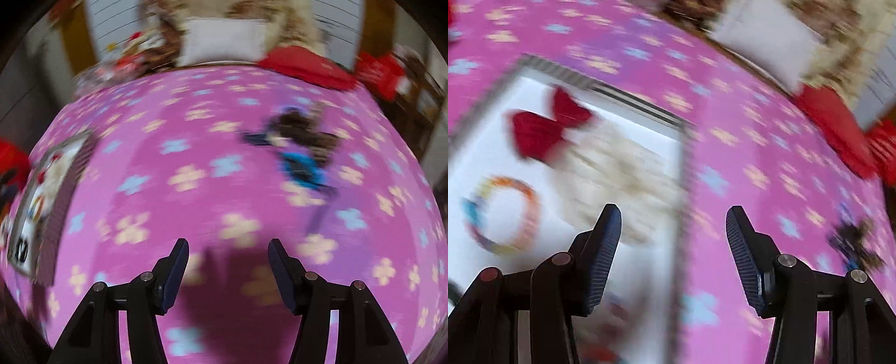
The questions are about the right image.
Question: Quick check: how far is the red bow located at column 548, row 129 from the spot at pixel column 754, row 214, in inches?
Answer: 10.8in.

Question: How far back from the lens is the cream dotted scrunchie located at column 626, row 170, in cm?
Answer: 23.4cm.

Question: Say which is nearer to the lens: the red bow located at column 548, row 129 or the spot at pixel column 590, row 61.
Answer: The red bow located at column 548, row 129.

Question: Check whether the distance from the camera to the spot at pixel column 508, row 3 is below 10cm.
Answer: No.

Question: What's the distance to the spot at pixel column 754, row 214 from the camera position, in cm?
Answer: 33.4cm.

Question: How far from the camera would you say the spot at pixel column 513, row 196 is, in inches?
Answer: 7.5in.

